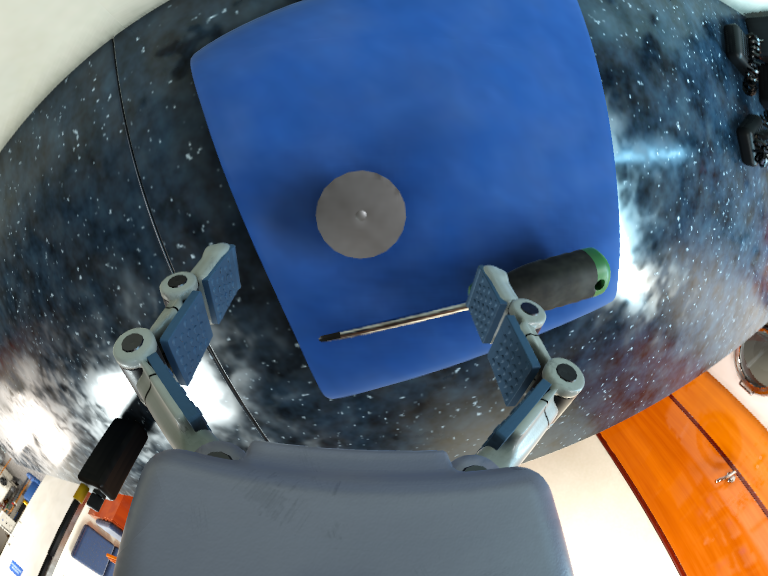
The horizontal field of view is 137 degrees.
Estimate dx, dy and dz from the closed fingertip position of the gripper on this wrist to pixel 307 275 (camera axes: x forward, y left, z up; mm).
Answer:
(76, 40, 3)

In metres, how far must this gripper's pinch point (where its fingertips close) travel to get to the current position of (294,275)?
0.09

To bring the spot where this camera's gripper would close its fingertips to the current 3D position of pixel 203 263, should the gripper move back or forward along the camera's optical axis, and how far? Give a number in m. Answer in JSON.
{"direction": "back", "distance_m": 0.028}

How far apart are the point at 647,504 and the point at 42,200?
172.4 centimetres

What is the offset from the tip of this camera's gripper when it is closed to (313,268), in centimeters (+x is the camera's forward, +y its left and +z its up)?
(7.5, 3.6, 0.7)

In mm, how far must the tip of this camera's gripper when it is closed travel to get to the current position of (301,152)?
99

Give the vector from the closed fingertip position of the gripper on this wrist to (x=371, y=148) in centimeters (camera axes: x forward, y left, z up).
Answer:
(4.9, -0.5, 8.1)

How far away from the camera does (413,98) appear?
0.17m

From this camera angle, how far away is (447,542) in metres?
0.04

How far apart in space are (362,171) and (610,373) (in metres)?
0.35

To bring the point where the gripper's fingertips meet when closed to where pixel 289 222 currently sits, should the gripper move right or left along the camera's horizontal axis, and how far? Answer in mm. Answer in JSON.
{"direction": "left", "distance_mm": 49}

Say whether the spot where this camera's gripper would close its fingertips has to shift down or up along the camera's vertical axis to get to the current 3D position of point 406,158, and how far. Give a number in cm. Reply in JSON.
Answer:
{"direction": "up", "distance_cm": 7.6}

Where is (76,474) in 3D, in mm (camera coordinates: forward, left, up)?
(377, 664, -403)

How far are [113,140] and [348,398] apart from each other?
31.3 cm

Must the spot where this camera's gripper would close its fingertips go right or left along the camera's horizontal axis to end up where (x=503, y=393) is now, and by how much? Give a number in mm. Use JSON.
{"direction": "right", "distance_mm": 55}

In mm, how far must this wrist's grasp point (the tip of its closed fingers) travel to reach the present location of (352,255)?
45

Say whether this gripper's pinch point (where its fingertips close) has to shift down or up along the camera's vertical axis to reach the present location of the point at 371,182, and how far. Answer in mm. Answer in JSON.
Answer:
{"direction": "up", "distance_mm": 51}

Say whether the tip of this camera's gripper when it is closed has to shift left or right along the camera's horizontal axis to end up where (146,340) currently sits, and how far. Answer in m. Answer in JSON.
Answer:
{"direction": "left", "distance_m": 0.057}

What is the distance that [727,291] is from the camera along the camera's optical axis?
0.28 metres

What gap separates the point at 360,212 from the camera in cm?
17.3
